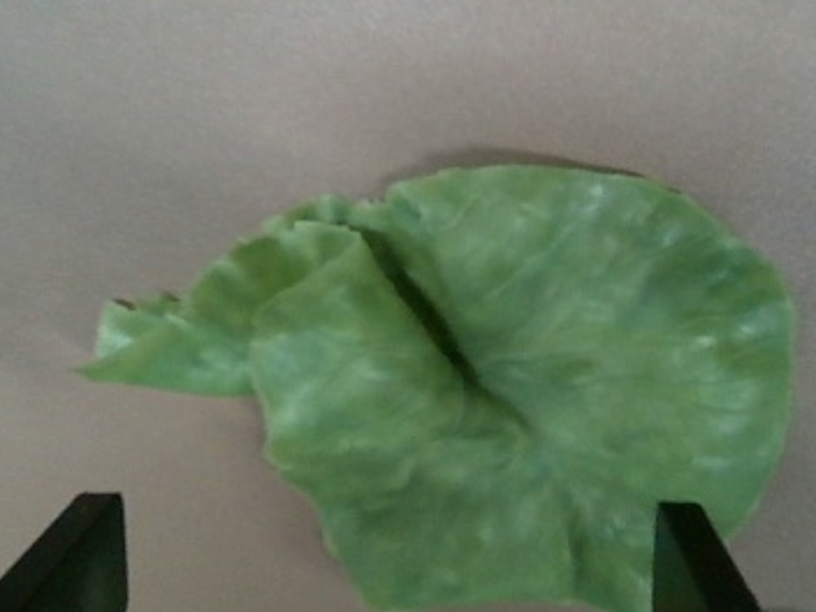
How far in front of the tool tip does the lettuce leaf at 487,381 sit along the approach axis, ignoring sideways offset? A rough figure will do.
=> 3 centimeters.
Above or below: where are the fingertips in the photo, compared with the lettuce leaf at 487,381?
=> Below.
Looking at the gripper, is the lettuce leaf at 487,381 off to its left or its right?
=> Right.
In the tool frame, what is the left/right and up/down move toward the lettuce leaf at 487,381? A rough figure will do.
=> 2 centimeters right / 2 centimeters up.
